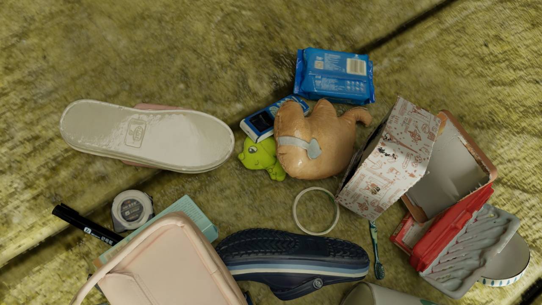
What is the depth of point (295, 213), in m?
0.68
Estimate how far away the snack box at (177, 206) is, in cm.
59.2
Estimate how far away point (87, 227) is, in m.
0.60
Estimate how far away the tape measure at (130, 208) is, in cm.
62.3
